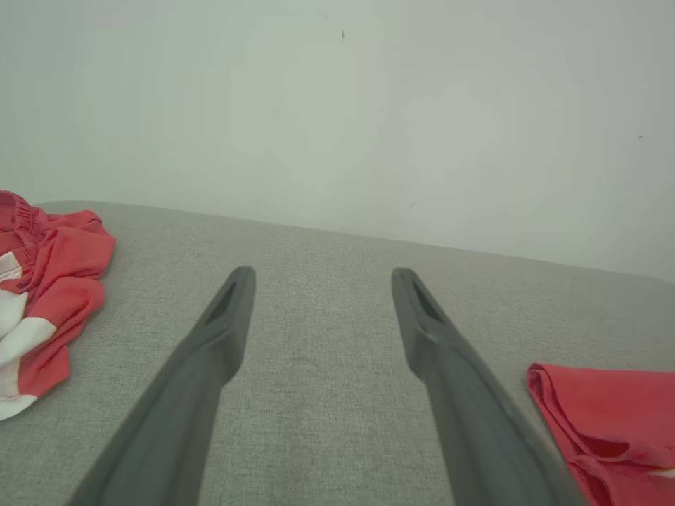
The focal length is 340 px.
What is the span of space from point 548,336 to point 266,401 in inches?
10.52

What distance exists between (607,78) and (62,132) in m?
0.894

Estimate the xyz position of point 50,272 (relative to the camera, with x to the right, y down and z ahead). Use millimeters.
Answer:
(-213, 14, 232)

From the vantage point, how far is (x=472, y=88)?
562 mm

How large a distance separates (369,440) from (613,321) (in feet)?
1.094

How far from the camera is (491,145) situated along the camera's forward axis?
0.608 metres

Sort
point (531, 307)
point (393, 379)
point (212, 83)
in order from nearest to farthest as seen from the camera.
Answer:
point (393, 379)
point (531, 307)
point (212, 83)

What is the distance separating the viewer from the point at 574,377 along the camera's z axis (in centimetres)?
25.4

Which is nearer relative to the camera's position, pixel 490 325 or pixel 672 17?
pixel 490 325

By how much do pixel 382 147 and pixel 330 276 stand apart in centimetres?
33.4

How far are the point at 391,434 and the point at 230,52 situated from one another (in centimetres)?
54.2

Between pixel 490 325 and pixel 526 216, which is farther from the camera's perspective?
pixel 526 216

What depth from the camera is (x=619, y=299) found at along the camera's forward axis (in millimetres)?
435

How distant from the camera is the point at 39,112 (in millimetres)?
499

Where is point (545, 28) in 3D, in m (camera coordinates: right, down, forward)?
(0.315, -0.340, 0.533)

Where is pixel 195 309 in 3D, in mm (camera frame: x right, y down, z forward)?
(-111, 44, 257)

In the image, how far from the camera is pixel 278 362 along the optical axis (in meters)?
0.229

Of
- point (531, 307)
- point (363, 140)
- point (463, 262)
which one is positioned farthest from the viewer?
point (363, 140)

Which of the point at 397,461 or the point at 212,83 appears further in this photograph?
the point at 212,83

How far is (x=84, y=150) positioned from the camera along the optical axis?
1.750 ft

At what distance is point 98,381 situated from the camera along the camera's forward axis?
7.50 inches

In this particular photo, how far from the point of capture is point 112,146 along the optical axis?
536 millimetres

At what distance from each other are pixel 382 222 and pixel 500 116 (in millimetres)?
259
